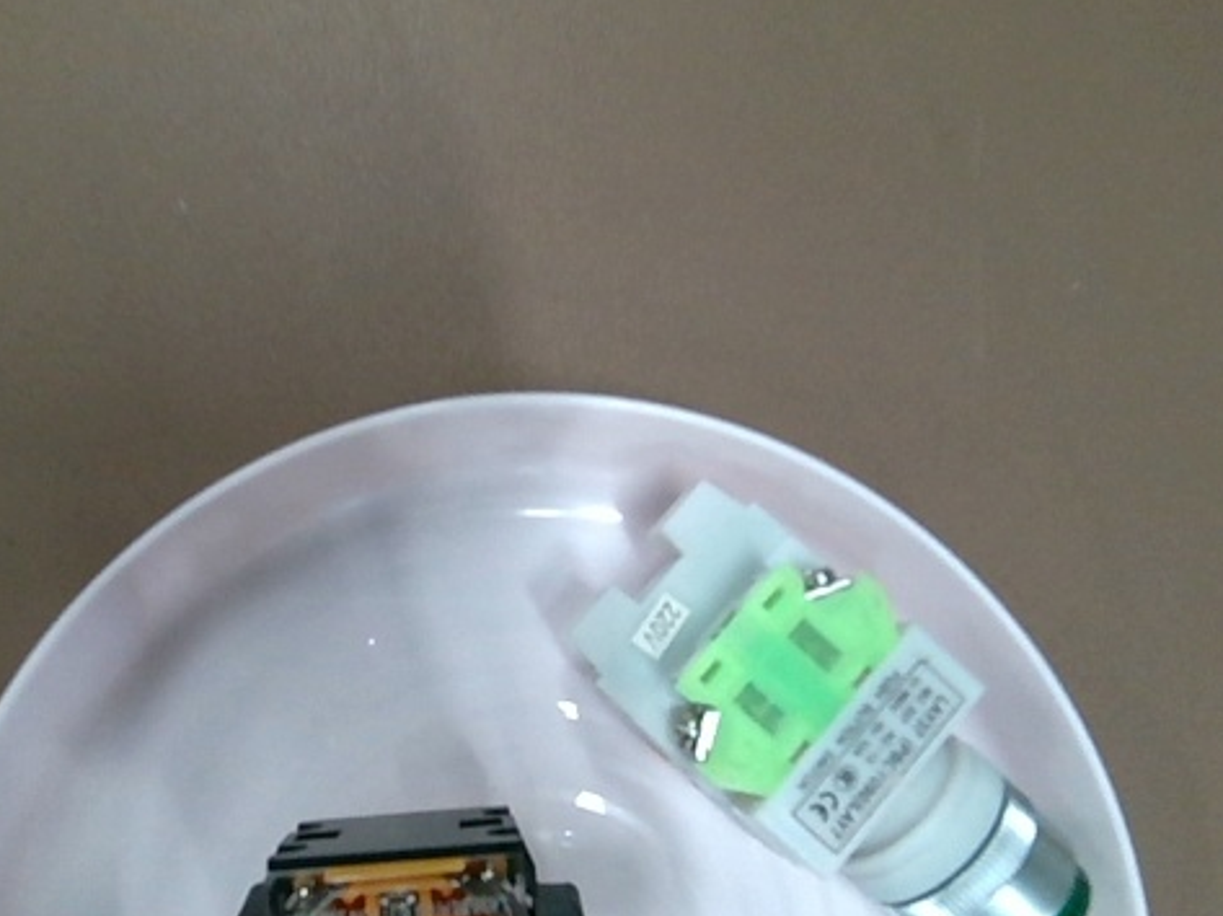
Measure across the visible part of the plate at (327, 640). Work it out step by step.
True size ≈ 17.0 cm
Edges: (3, 696), (1123, 824)
Size in the image = √((1123 − 3)² + (824 − 696)²) = 1127 px
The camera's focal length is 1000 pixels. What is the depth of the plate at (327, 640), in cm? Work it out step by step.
Depth = focal length × true size ÷ size in the image = 1000 × 17.0 ÷ 1127 = 15.1 cm
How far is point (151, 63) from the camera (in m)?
0.170
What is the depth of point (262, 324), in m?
0.169
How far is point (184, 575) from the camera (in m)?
0.155
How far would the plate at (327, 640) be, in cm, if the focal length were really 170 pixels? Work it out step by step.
Depth = focal length × true size ÷ size in the image = 170 × 17.0 ÷ 1127 = 2.6 cm
